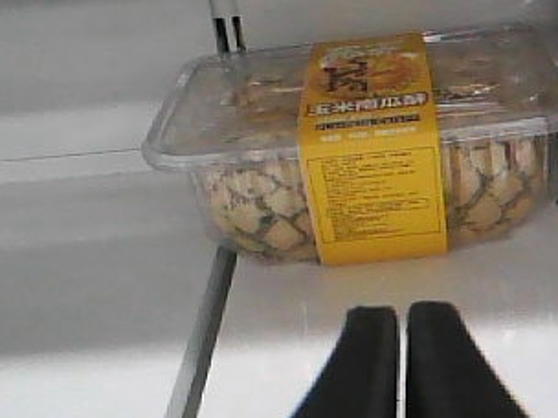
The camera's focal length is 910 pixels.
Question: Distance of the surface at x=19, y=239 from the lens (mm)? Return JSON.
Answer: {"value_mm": 630}

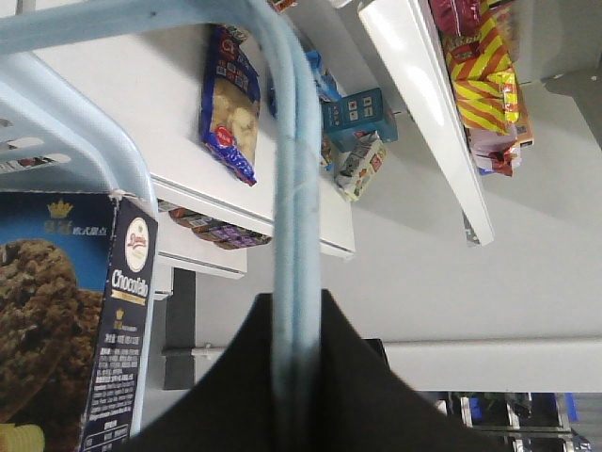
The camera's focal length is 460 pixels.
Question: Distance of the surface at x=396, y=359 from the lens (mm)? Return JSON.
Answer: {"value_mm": 1155}

